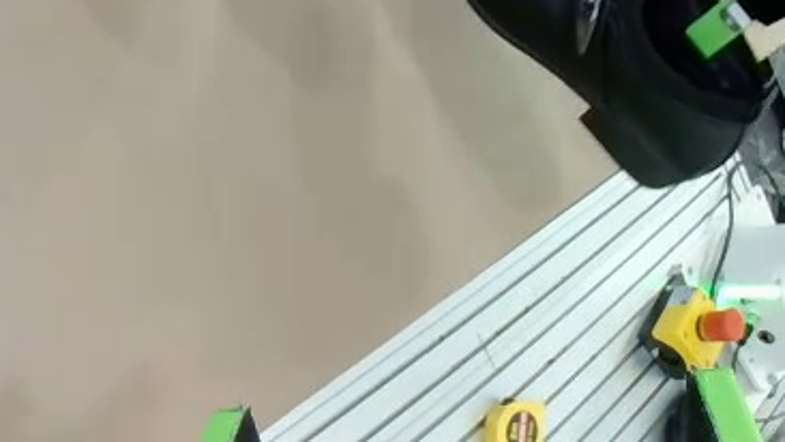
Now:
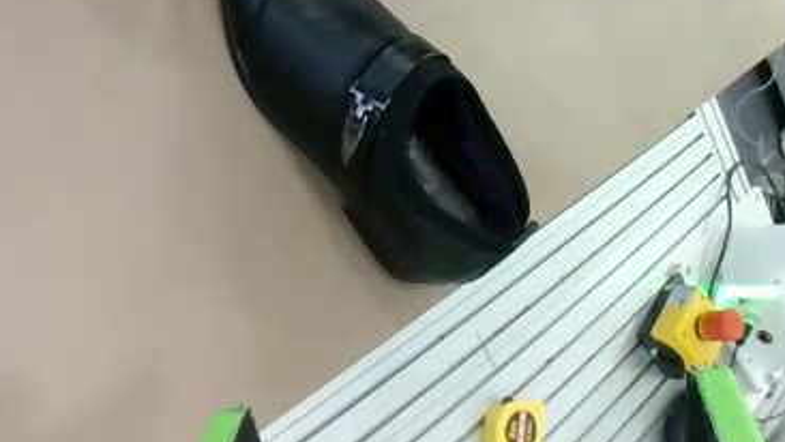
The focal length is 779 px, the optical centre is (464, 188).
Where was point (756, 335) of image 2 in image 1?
[757, 336]
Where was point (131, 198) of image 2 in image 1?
[131, 200]
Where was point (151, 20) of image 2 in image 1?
[150, 21]
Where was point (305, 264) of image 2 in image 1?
[305, 266]
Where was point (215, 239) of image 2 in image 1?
[215, 240]
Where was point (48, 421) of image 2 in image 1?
[48, 423]
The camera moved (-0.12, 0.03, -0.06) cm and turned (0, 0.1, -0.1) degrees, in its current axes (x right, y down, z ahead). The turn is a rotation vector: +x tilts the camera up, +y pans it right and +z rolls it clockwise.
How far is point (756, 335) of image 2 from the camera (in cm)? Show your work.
Same point in image 1: (757, 336)
Lens distortion: too large to triangulate
Estimated depth ~ 92.9 cm
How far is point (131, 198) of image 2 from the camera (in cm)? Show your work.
Same point in image 1: (131, 200)
Lens distortion: too large to triangulate
Estimated depth ~ 39.6 cm
